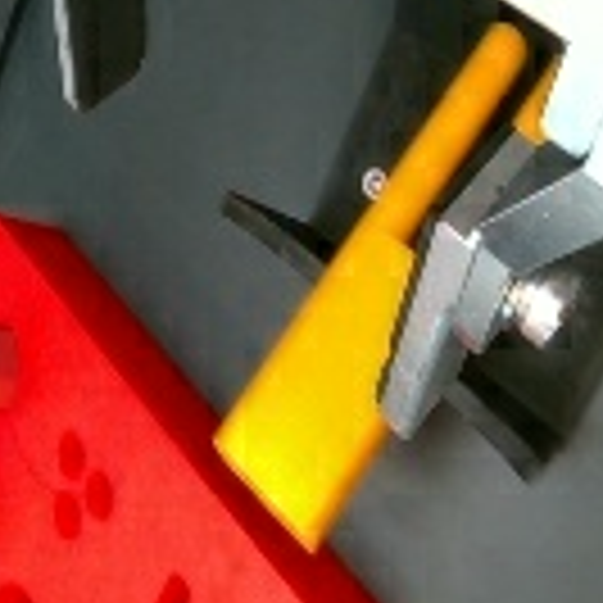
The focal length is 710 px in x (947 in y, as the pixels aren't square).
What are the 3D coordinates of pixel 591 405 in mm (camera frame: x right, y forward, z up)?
(102, 267, -28)

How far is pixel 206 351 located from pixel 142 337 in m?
0.033

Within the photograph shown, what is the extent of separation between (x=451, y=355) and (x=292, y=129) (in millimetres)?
207

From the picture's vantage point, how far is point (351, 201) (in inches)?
11.87

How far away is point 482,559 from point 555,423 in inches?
1.90

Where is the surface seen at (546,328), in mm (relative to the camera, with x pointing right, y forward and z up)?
(84, 262, -8)

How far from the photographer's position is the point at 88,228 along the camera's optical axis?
36.8 cm

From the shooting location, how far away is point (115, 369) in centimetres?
29.5

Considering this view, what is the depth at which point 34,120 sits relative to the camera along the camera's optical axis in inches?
15.28

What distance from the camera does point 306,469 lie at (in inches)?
8.23

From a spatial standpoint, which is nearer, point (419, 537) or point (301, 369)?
point (301, 369)

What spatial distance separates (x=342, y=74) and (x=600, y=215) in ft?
0.729

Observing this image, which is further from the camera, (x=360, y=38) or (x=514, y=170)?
(x=360, y=38)

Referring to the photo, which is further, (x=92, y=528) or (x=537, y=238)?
(x=92, y=528)

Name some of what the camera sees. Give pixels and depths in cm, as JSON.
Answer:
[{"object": "rod", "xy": [369, 292], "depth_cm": 22.8}]

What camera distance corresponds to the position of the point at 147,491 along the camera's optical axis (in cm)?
28.5

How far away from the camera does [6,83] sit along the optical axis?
1.307 feet

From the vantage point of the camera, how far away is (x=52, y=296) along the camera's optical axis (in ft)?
1.022
